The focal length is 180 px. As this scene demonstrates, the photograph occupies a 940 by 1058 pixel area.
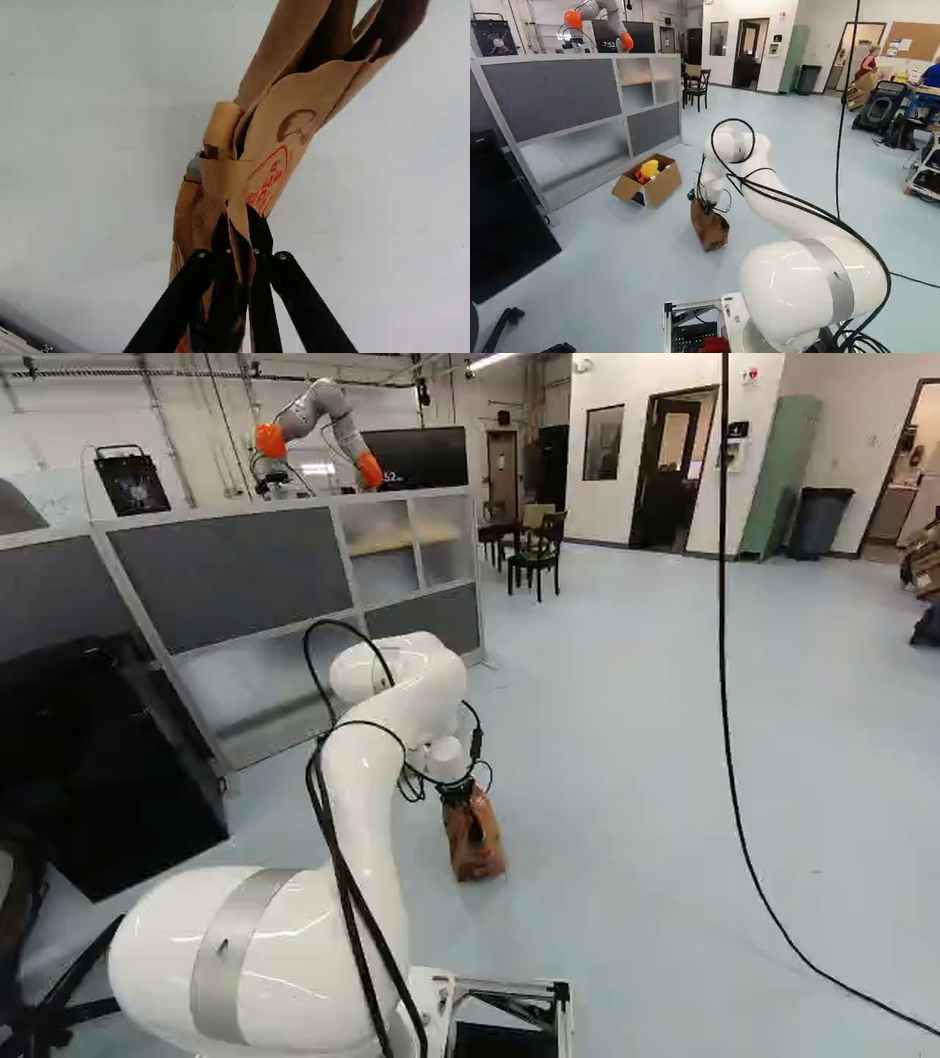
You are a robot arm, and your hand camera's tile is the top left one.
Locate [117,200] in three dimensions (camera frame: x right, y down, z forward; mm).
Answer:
(-286, 39, 399)

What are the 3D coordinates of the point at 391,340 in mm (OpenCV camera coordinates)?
(585, 613, 655)

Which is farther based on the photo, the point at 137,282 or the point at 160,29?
the point at 137,282

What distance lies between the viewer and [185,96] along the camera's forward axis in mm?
394

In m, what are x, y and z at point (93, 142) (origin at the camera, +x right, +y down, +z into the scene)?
(-0.322, -0.088, 0.373)

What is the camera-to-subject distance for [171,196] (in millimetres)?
421

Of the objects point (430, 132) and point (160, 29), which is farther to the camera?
point (430, 132)

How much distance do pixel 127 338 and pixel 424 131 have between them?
1.05 meters

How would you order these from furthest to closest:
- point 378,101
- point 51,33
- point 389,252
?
point 389,252 → point 378,101 → point 51,33

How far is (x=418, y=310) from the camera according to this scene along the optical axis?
658 millimetres

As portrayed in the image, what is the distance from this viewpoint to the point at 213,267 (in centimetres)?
12.3

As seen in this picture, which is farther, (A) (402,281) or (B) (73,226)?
(A) (402,281)

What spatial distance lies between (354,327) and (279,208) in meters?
0.54

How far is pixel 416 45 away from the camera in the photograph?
0.49 meters

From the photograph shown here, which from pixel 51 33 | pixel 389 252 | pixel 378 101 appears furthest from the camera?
pixel 389 252

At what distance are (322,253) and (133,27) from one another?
0.73 meters

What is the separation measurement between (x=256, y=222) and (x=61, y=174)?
45.5 centimetres

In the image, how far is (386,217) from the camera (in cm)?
55.3

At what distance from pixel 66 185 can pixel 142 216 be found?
0.17 metres

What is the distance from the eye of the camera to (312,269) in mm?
530

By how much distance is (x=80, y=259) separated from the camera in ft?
1.32

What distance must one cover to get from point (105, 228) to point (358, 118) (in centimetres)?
70.4

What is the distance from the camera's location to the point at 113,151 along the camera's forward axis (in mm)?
383
